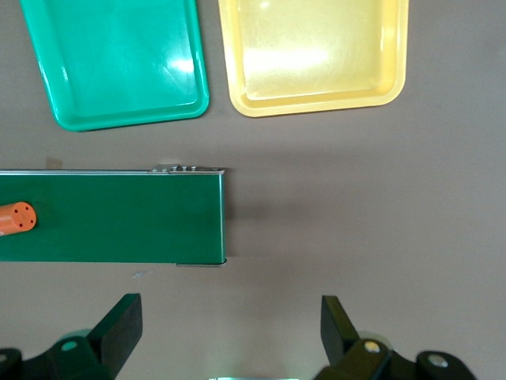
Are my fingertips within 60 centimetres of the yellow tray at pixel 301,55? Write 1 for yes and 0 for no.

1

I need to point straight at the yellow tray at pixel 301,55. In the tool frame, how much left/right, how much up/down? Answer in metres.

Right 0.086 metres, then up 0.232 metres

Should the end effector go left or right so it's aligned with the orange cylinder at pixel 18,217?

Left

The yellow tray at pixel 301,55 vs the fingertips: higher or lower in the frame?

Higher

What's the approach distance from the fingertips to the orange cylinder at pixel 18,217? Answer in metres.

~0.286 metres

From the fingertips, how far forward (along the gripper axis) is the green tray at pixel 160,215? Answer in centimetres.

~31.8 centimetres

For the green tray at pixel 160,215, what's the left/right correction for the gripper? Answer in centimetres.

Left 13.4 centimetres

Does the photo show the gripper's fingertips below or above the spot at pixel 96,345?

Above

